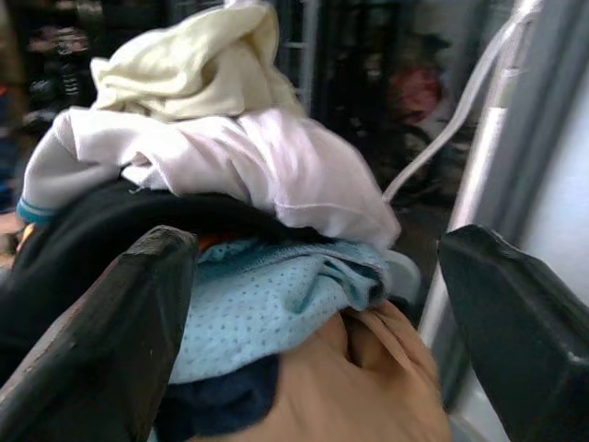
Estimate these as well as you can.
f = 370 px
Quick one: depth of the cream cloth at (189, 64)? I need it in inches.
Answer: 10.6
what depth is the white shirt at (248, 157) at
I need it in inches.
Answer: 9.7
How far into the scene is point (121, 157), counting from the camera? I need it in inches.
Answer: 9.8
What's the 3D distance the white shirt at (248, 157) to the cream cloth at (189, 64)? I need it in inches.
Answer: 3.4
